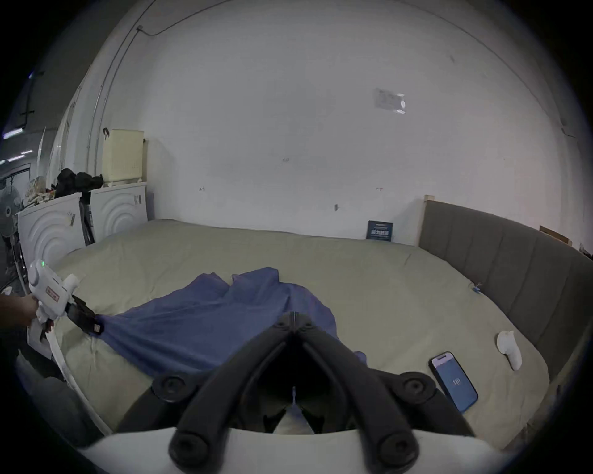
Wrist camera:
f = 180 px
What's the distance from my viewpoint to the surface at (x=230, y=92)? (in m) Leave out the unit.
0.947
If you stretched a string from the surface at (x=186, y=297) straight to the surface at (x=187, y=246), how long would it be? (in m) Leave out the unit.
0.445
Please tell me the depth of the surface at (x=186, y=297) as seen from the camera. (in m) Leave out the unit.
0.392
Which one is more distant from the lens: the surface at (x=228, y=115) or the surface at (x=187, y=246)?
surface at (x=228, y=115)
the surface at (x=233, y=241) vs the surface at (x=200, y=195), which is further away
surface at (x=200, y=195)
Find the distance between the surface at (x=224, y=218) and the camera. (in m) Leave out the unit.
1.221
